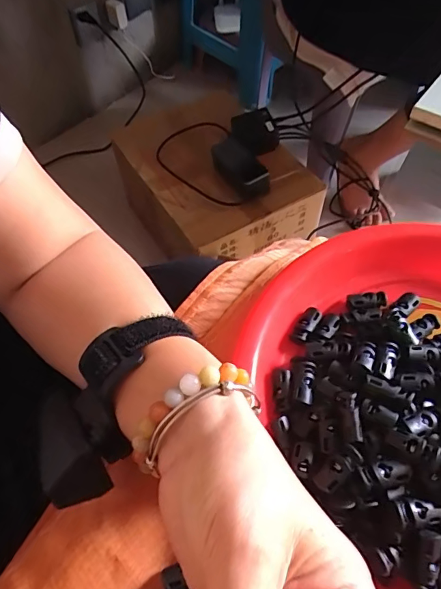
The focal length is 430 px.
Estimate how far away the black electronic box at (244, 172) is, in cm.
81.0
